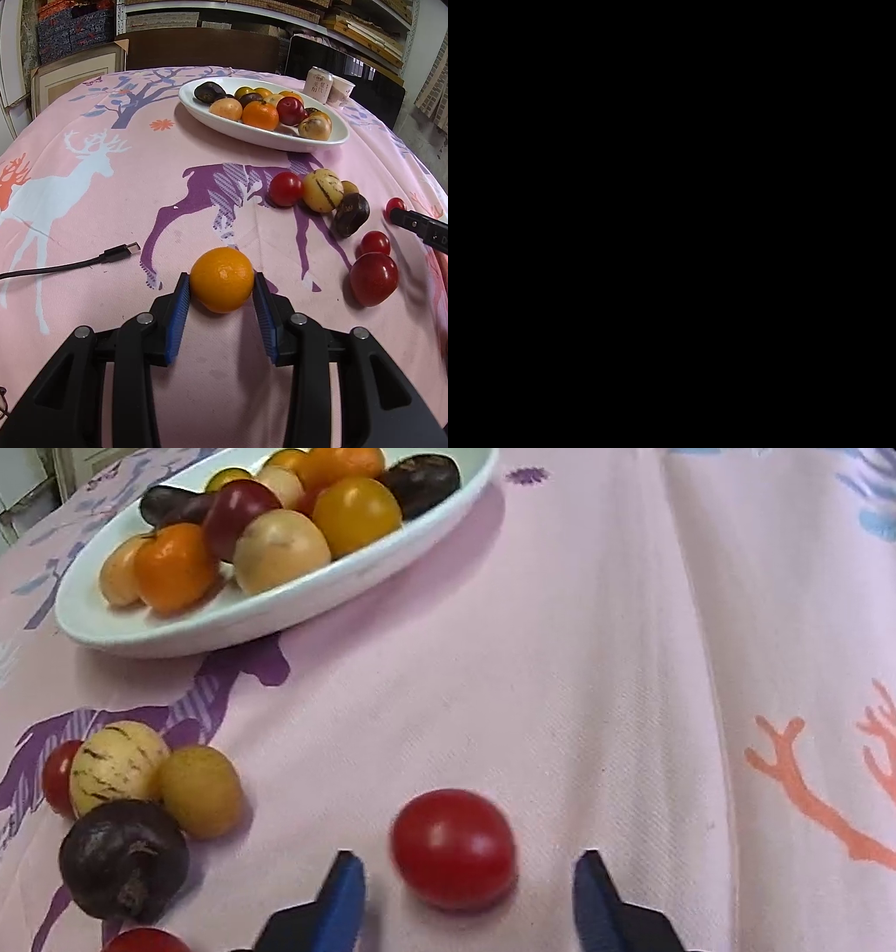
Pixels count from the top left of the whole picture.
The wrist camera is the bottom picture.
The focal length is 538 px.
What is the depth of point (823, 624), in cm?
16.1
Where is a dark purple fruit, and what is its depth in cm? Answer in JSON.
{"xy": [125, 860], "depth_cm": 12.0}
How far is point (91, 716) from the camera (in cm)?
20.6
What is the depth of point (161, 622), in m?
0.228
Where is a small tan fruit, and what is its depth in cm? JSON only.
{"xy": [201, 790], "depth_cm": 14.0}
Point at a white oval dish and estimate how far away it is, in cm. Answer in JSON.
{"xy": [382, 570], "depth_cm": 19.6}
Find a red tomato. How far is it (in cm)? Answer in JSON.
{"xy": [453, 849], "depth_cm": 11.6}
